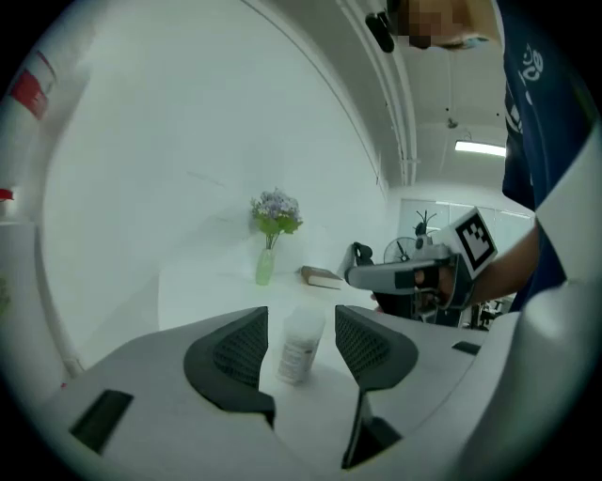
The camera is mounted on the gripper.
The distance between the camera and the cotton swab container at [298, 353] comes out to 13.0 centimeters.
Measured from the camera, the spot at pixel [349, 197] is 126.0 centimeters away.
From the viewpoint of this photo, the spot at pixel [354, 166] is 128.4 centimeters away.
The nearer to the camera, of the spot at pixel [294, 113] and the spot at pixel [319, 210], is the spot at pixel [294, 113].
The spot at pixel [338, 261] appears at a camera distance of 124.9 centimeters.
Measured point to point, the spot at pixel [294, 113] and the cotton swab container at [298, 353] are 95.4 centimeters apart.
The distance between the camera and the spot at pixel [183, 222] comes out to 36.4 centimeters.
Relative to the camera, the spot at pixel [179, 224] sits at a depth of 35.4 centimeters.
